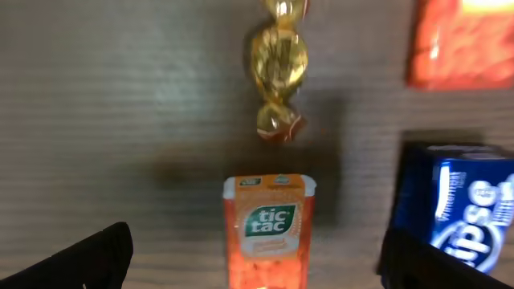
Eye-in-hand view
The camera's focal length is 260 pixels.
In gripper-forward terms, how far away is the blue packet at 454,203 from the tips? About 0.014 m.
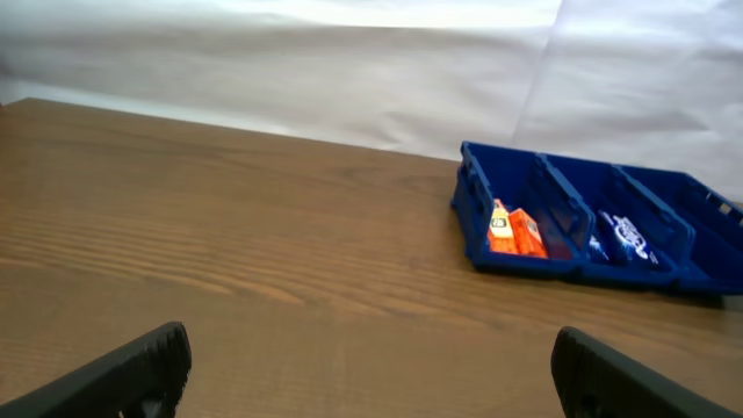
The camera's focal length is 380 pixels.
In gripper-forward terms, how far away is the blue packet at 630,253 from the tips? About 0.255 m.
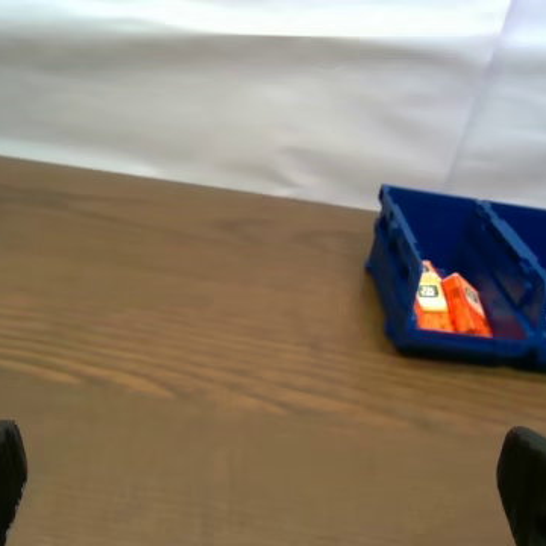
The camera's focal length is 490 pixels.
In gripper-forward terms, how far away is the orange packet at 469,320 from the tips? About 0.268 m.
